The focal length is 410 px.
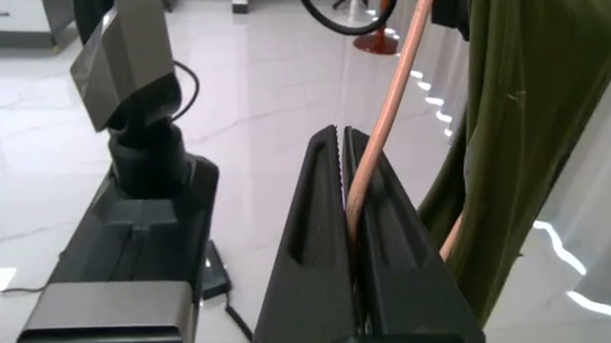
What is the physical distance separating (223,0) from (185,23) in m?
0.80

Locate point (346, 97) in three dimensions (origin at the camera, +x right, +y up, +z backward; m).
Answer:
(0.256, 0.453, -2.459)

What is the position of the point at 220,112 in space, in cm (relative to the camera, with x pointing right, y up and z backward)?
(-47.3, 33.1, -226.4)

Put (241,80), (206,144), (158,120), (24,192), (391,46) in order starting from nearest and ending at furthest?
(158,120) → (24,192) → (206,144) → (241,80) → (391,46)

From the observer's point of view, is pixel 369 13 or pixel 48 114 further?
pixel 369 13

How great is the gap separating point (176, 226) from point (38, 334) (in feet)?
0.53

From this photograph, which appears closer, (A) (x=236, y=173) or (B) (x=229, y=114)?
(A) (x=236, y=173)

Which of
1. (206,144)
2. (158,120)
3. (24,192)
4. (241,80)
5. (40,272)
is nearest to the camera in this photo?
(158,120)

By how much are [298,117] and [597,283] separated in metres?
1.53

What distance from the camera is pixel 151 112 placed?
42.3 cm

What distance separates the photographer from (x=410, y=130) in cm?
221.8

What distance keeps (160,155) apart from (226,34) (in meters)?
3.04

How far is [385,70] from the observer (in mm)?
2799

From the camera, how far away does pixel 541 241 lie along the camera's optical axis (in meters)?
1.58

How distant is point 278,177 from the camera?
1.83m

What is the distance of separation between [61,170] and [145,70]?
5.365ft

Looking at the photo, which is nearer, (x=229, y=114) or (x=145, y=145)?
(x=145, y=145)

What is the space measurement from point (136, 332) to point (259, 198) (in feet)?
4.45

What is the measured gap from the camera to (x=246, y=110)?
230.3cm

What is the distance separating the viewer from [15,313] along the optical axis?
1.22m

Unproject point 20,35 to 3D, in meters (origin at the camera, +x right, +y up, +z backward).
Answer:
(-1.998, 0.956, -2.778)

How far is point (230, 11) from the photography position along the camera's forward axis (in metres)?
3.76

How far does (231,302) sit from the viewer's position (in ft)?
4.32
